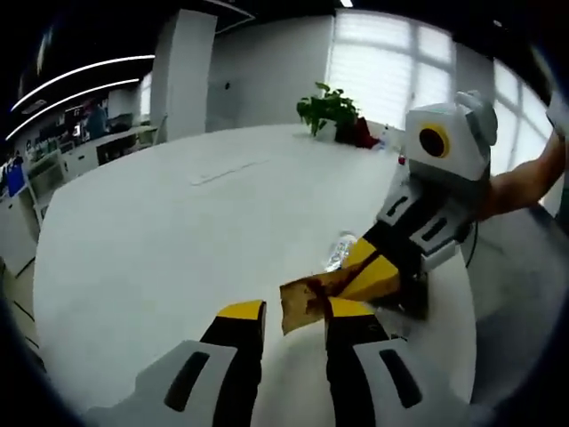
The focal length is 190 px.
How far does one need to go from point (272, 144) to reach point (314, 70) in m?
2.175

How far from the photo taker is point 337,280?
11.9cm

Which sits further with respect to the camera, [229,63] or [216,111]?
[216,111]

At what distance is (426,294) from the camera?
183 millimetres

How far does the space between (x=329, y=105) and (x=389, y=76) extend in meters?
1.753

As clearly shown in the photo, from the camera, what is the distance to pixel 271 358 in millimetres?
124

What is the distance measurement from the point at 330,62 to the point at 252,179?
2.563 meters

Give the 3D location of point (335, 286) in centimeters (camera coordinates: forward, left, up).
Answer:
(11.9, -3.2, -5.0)

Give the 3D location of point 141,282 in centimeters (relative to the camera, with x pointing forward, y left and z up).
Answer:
(15.9, 17.1, -8.0)

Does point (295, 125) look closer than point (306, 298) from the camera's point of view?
No

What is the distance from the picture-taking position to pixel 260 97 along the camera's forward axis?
257.3 cm

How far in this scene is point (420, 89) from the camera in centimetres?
154.5

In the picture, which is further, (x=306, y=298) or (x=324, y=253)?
(x=324, y=253)

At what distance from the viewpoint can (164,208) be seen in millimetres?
289

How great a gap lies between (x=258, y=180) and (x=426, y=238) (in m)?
0.372

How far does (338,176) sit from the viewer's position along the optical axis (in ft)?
1.660

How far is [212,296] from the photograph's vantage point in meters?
0.169

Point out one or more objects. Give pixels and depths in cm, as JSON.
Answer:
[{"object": "white table", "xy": [160, 231], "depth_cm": 23.7}]
